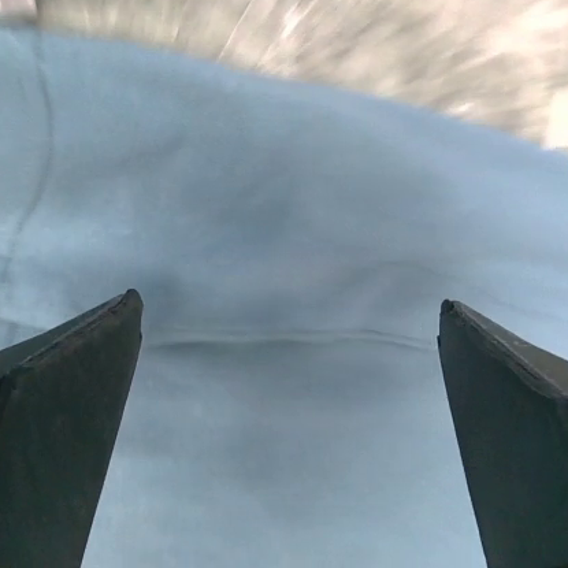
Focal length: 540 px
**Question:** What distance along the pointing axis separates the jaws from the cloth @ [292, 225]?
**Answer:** 59 mm

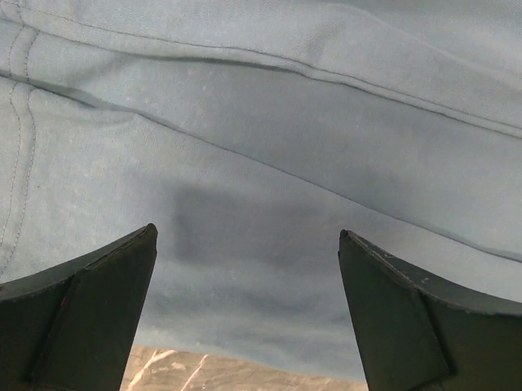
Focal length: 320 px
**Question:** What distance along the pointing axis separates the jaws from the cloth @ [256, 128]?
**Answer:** 51 mm

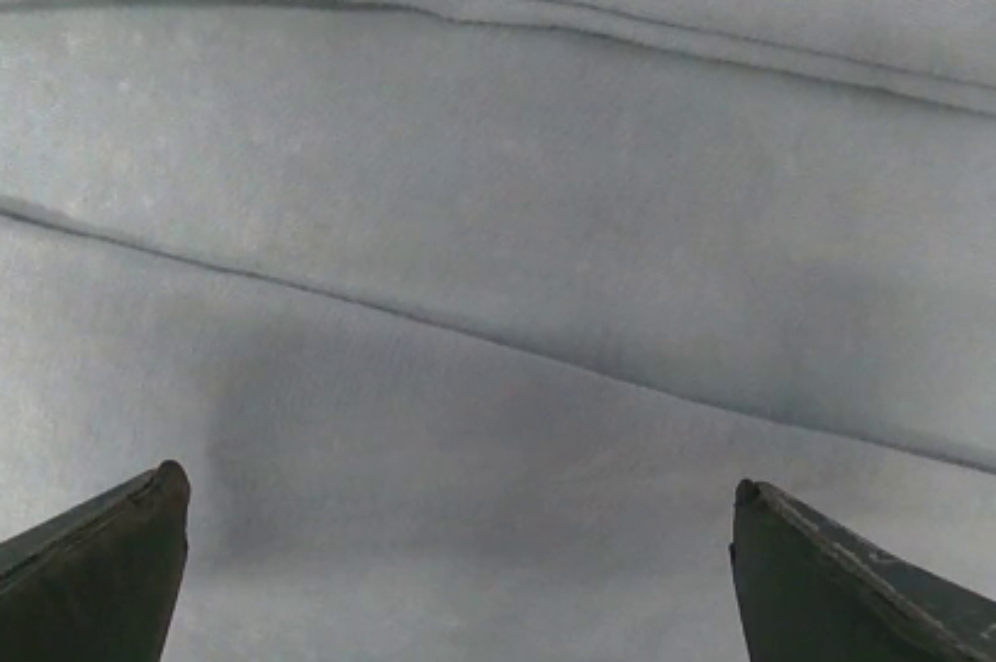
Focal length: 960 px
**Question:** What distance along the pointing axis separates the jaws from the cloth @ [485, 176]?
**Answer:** 47 mm

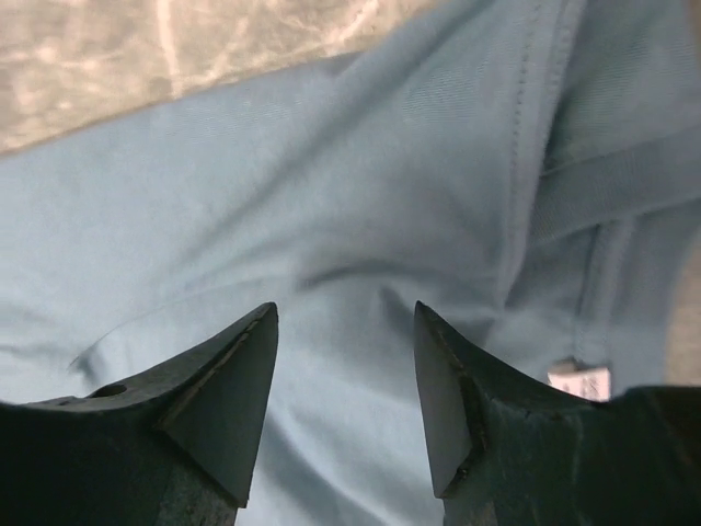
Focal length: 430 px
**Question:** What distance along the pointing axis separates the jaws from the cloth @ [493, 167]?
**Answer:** 32 mm

